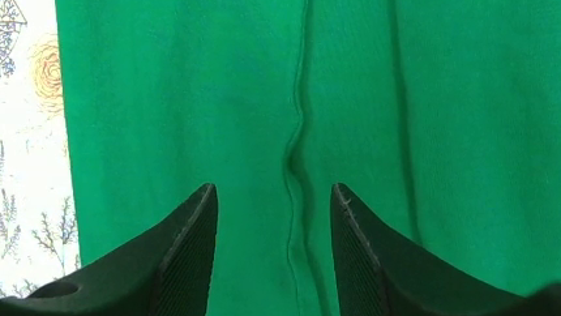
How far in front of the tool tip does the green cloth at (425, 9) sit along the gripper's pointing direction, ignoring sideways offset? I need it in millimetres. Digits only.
68
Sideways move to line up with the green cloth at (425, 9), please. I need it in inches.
right by 2.1
